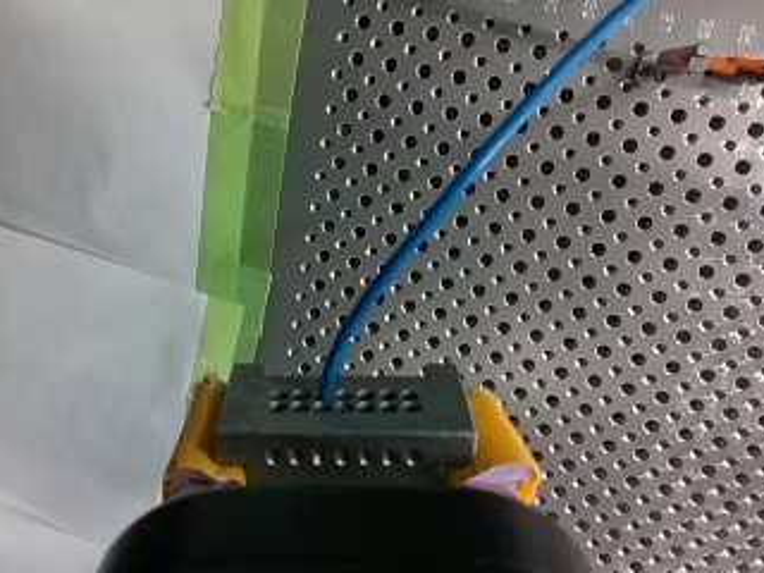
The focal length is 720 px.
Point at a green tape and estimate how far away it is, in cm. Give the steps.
Pixel: (251, 218)
Opposite edges: (206, 181), (279, 190)
Apparent size = √((279 − 206)² + (190 − 181)²) = 74 px
Physical size ≈ 4.8 cm
Distance = focal length × physical size / apparent size = 720 × 4.8 / 74 = 46.7 cm
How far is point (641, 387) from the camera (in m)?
0.439
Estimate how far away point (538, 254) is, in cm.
42.9
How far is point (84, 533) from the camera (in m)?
0.580
